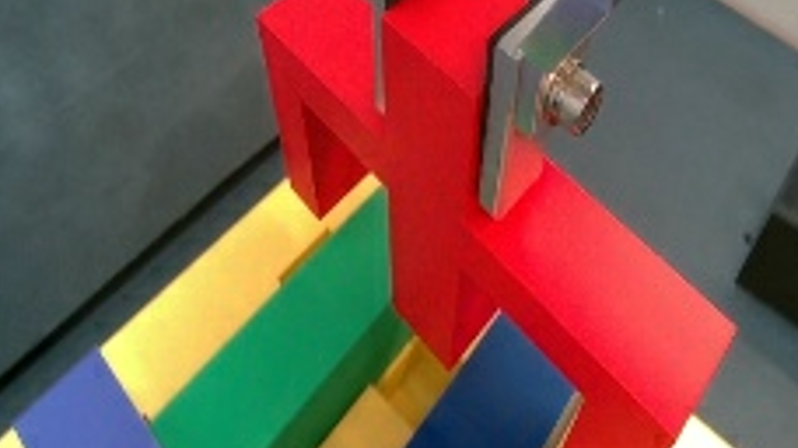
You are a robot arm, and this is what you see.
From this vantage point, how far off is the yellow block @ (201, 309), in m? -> 0.250 meters
